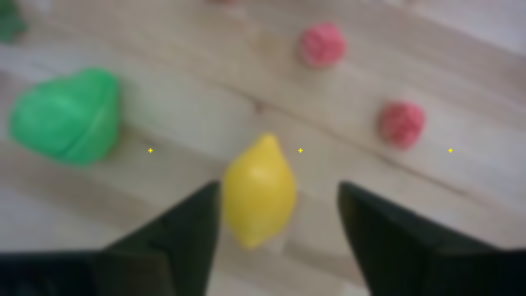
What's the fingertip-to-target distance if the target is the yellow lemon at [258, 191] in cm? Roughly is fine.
3
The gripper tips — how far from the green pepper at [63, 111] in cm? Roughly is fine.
13
